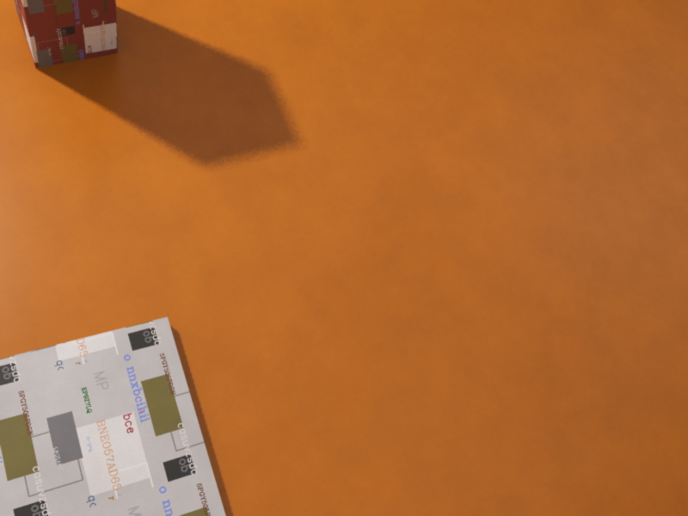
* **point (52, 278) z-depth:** 633 millimetres.
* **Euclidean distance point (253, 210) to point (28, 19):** 241 millimetres.
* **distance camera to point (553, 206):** 771 millimetres.
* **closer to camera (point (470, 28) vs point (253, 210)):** Point (253, 210).
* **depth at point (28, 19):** 657 millimetres.
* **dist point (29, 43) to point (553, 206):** 501 millimetres.
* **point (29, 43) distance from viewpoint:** 695 millimetres.
